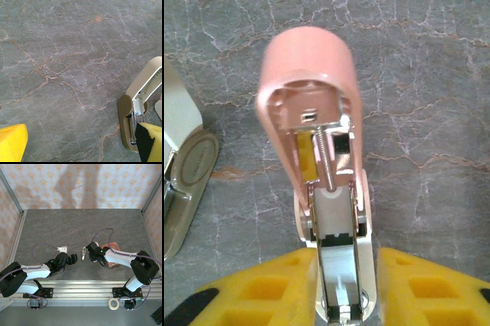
sideways offset of the pink stapler at (310, 88) from fingertips - Left: 0.8 cm.
sensor-to-pink stapler at (310, 88) distance - 5.6 cm.
Up/down to aim the gripper at the pink stapler at (310, 88) (camera frame) - Up.
